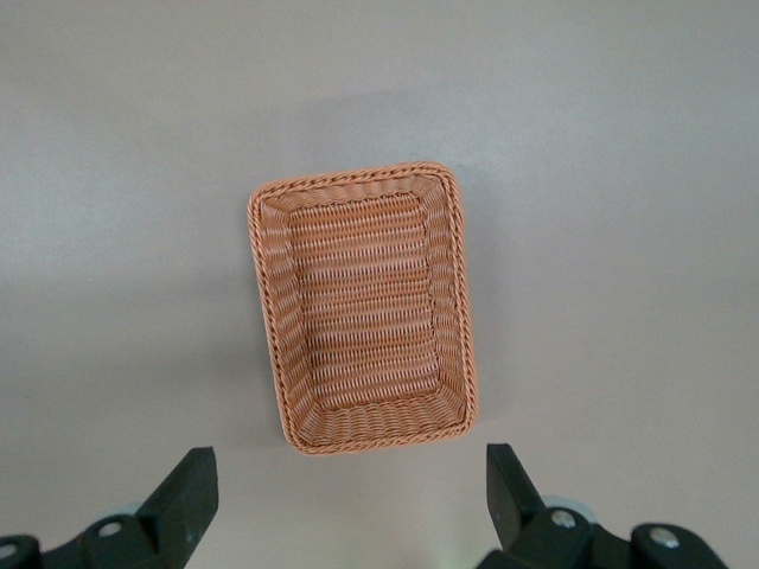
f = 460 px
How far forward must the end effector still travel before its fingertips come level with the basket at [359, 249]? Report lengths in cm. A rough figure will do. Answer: 43
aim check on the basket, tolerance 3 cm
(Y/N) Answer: N
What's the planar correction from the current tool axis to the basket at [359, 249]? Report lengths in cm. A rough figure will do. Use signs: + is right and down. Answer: -1, -6
